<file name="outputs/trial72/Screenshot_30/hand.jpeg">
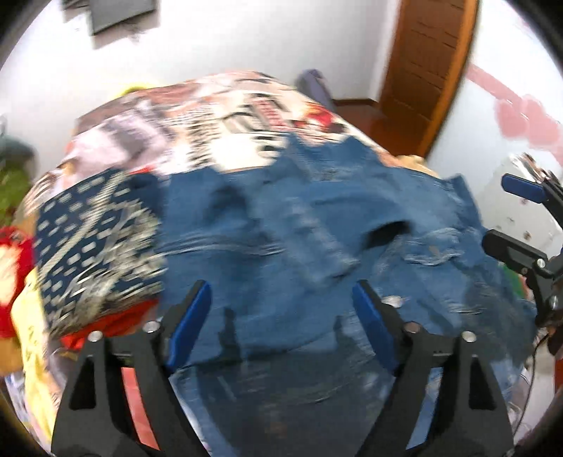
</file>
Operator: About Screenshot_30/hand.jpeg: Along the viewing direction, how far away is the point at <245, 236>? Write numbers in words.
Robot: nine inches
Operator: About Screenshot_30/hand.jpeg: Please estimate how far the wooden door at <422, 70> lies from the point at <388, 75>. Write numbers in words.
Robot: sixteen inches
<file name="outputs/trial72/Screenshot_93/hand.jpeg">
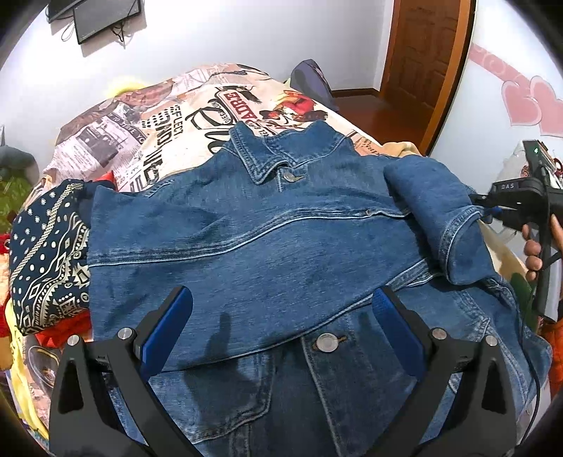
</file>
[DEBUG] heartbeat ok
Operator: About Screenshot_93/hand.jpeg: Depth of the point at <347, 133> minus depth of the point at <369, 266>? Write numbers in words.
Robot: eight inches
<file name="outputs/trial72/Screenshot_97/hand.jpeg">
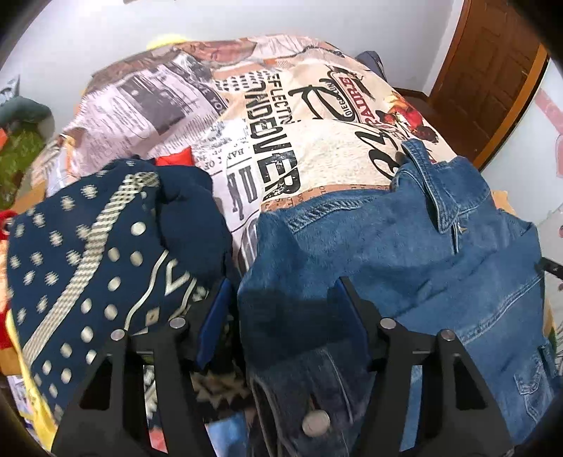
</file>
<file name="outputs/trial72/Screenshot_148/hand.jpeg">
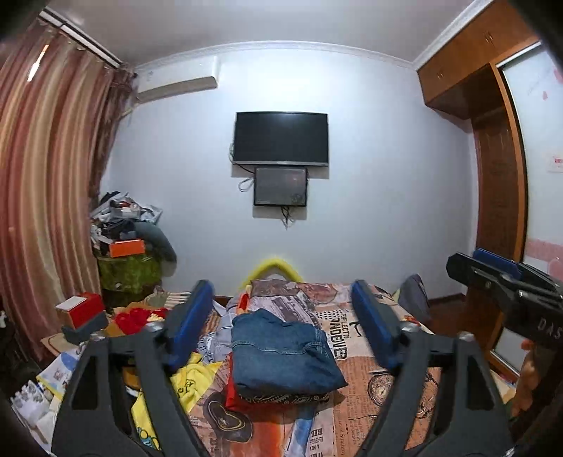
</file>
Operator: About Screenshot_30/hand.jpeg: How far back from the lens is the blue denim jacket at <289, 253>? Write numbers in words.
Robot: nine inches
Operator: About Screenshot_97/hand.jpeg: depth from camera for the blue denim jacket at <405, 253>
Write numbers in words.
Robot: six inches
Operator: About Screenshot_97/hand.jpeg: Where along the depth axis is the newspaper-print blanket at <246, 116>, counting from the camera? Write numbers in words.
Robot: twelve inches
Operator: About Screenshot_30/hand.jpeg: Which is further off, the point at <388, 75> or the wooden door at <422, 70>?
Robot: the point at <388, 75>
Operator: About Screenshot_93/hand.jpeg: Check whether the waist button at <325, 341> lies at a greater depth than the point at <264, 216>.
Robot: no
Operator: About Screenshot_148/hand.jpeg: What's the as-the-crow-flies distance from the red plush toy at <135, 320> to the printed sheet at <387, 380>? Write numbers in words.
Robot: thirty inches
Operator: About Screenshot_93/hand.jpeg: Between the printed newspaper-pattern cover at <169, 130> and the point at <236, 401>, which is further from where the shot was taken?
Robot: the printed newspaper-pattern cover at <169, 130>
